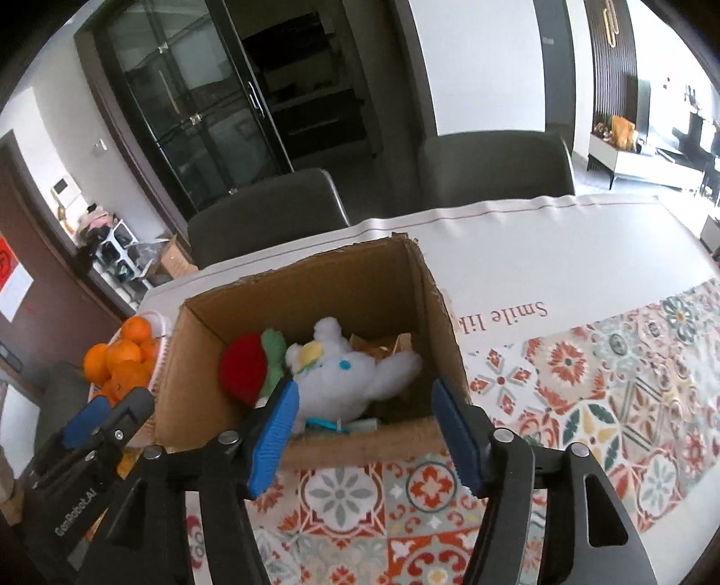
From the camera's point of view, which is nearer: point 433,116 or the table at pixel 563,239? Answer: The table at pixel 563,239.
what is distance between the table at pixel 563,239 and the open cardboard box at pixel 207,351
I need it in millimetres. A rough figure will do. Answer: 547 millimetres.
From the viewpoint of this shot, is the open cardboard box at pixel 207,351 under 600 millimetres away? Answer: Yep.
